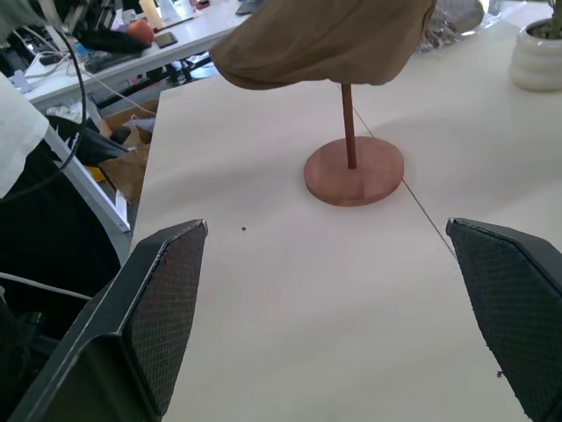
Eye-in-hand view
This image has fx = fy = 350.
Which is farther away in this picture, the spot at (123, 278) or the spot at (155, 152)? spot at (155, 152)
Depth-wise, the spot at (505, 246) or the spot at (473, 27): which comes first? spot at (505, 246)
The spot at (123, 278) to the spot at (478, 275), how far in centimetres? Number only. 8.4
Which is farther from the spot the photo was taken from, the spot at (340, 161) or the spot at (478, 275)? spot at (340, 161)
Can you tell how far the spot at (306, 218) is from the camera in centimetres? Number only. 44.6
Distance from the spot at (155, 152) to the spot at (505, 246) in centimetres? Number only. 67.0
